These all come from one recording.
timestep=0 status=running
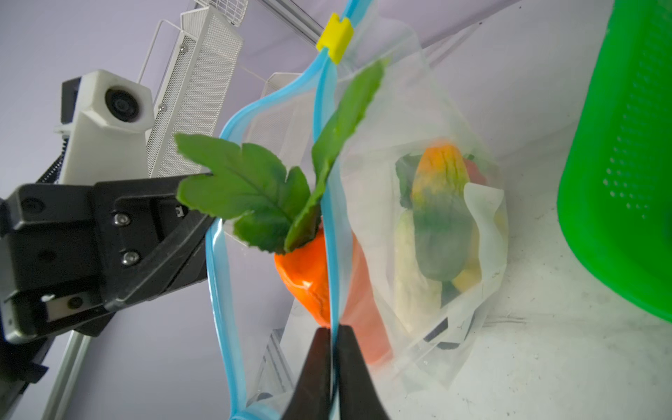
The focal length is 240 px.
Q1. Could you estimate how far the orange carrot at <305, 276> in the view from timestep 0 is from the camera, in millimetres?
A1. 92

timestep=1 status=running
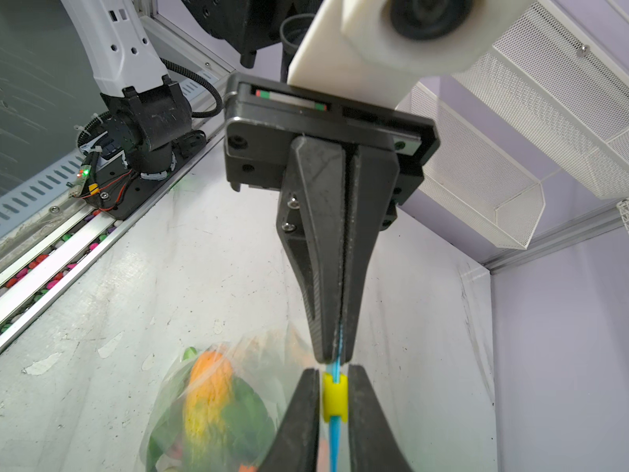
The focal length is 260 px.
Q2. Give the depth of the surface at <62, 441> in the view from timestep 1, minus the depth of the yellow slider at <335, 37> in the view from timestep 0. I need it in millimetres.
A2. 201

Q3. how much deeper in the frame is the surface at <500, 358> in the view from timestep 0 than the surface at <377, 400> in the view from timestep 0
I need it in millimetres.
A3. 179

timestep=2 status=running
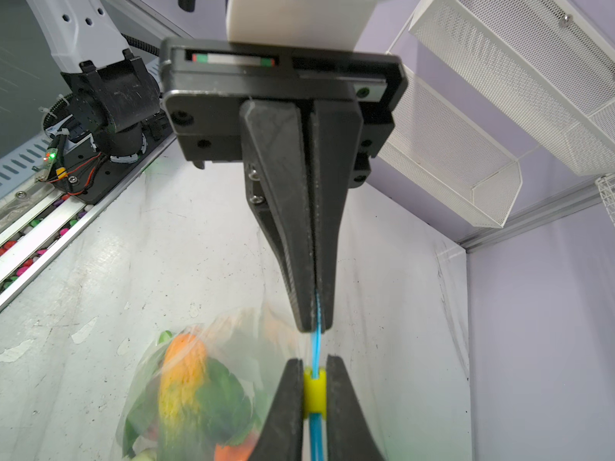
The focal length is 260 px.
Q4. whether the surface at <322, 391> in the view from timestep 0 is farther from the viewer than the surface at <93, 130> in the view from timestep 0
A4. no

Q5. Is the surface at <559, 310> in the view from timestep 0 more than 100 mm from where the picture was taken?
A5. yes

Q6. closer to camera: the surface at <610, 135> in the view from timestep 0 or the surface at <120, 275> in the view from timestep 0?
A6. surface at <120, 275> in the view from timestep 0

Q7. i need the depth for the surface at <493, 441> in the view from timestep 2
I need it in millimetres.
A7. 467

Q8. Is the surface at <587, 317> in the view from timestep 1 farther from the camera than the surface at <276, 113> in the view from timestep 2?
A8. yes

